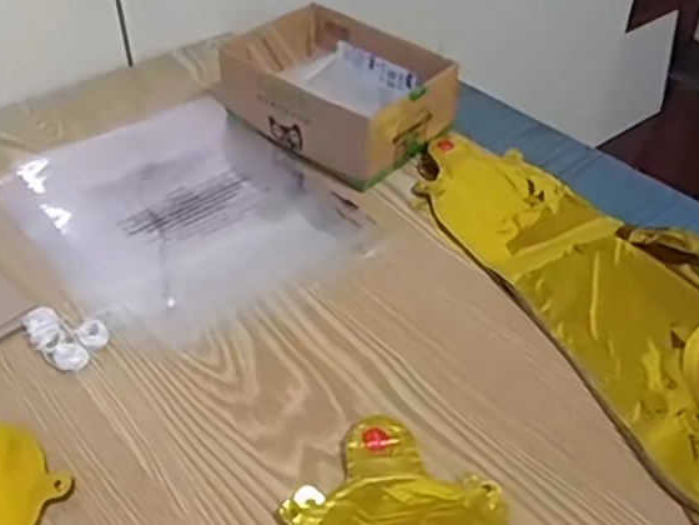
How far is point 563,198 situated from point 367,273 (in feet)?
0.607

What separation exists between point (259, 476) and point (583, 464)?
7.53 inches

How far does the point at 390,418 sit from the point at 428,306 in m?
0.105

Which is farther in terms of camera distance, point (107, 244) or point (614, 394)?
point (107, 244)

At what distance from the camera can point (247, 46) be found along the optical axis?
71.7cm

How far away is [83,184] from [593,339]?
418mm

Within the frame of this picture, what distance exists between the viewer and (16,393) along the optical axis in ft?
1.607

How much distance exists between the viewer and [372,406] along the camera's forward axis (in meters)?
0.488

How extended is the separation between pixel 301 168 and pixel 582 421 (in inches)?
12.72

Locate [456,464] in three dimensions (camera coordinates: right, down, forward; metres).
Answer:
(0.063, 0.119, 0.457)

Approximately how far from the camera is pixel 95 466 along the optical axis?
0.449 metres

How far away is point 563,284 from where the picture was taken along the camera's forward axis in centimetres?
55.8

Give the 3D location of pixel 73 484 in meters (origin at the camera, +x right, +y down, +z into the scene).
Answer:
(-0.155, 0.124, 0.431)

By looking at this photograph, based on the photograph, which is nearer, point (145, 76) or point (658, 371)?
point (658, 371)

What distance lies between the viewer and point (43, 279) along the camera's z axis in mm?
566

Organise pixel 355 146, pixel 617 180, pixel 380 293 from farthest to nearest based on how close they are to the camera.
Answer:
pixel 617 180, pixel 355 146, pixel 380 293

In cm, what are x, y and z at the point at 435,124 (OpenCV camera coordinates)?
(7.7, -12.4, 69.6)

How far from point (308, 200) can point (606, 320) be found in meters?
0.254

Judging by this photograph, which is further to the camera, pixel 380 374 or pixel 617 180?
pixel 617 180

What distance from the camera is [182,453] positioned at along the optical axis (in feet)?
1.510

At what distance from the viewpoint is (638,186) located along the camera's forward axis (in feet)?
2.334

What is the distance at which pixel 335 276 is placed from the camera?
576mm

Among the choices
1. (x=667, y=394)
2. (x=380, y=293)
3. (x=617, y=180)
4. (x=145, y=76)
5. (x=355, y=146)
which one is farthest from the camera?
(x=145, y=76)
